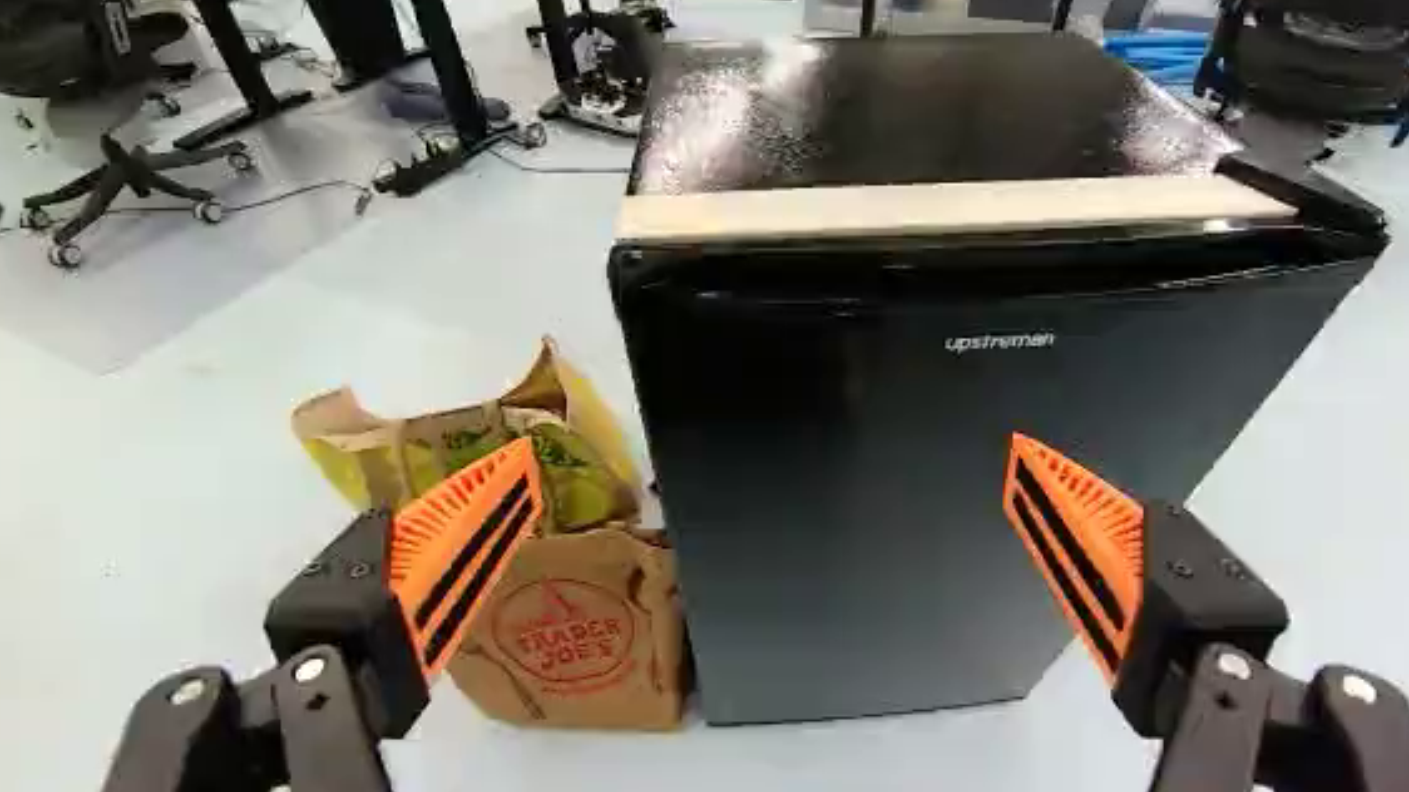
The real-world width of the black fridge is close to 17in.
The range from the camera to the brown paper bag near 577,637 is 30in.
